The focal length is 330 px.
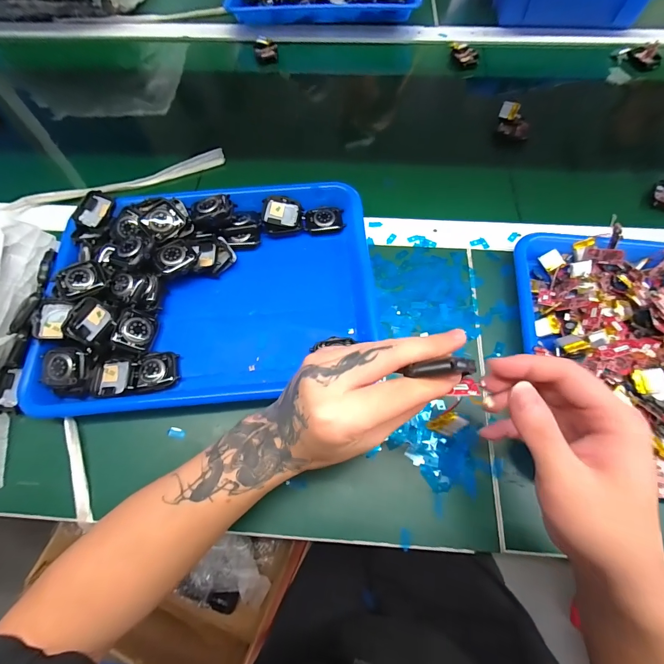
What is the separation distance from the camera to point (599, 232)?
13.80 inches

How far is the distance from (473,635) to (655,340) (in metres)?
0.34

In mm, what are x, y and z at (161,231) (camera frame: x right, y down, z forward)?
(-181, -107, 355)

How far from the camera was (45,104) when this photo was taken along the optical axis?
0.73 meters

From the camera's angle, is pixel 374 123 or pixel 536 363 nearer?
pixel 536 363

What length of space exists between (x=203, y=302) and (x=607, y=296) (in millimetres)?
412

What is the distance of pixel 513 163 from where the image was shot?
0.98 m

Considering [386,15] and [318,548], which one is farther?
[386,15]

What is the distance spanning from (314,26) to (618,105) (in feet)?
2.72

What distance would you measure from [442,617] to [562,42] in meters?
0.84

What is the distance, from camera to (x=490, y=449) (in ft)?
0.99

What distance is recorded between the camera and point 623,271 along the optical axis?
13.49 inches

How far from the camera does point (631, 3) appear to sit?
0.53m

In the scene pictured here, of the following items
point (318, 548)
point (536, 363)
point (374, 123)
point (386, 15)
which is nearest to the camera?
point (536, 363)

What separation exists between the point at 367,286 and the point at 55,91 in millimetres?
850

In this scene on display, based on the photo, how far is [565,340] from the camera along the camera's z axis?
31.7 centimetres

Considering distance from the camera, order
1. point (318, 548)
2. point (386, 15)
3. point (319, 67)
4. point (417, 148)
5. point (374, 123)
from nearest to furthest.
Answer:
point (318, 548) → point (386, 15) → point (319, 67) → point (374, 123) → point (417, 148)

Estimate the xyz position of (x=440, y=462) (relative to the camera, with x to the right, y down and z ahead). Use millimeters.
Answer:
(97, 116, 298)

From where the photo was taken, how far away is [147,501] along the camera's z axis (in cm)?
24.1

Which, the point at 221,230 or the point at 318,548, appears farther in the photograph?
the point at 318,548

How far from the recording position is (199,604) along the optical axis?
31.34 inches

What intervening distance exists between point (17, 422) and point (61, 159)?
804 mm

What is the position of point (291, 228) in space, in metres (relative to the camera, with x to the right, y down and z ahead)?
(-0.047, -0.120, 0.388)
